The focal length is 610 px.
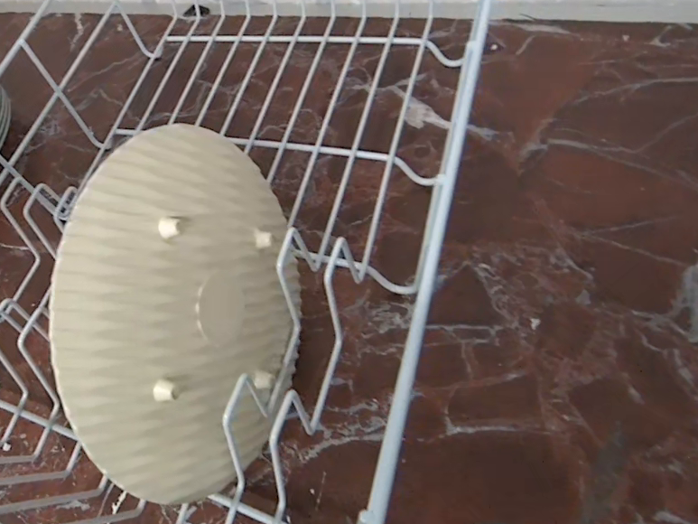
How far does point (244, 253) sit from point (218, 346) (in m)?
0.050

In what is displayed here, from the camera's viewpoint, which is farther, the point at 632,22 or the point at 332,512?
the point at 632,22

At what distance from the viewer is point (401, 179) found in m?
0.453

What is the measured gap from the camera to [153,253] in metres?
0.278

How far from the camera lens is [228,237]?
1.047 ft

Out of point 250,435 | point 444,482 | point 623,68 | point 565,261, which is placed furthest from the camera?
point 623,68

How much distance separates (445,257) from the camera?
0.420 meters

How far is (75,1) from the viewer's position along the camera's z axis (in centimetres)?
66.0

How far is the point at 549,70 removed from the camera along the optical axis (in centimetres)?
49.1

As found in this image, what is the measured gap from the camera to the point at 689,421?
0.364 meters

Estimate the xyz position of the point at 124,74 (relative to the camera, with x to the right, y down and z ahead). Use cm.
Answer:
(-21.7, -17.1, 55.4)

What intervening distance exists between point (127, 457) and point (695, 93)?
411 millimetres

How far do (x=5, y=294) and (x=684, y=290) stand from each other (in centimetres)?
43.9

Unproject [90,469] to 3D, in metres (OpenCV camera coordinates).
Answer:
(-0.160, 0.122, 0.363)

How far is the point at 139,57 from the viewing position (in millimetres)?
564

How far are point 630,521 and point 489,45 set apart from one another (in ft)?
1.026

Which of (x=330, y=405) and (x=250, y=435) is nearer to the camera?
(x=250, y=435)

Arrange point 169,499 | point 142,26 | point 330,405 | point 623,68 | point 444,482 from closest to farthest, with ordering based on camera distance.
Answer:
point 169,499 < point 444,482 < point 330,405 < point 623,68 < point 142,26

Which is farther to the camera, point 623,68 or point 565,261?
point 623,68

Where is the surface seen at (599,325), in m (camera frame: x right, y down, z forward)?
(0.125, 0.030, 0.391)

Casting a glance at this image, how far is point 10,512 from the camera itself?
0.351m

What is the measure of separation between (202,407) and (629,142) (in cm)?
31.7

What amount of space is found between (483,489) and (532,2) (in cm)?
37.2
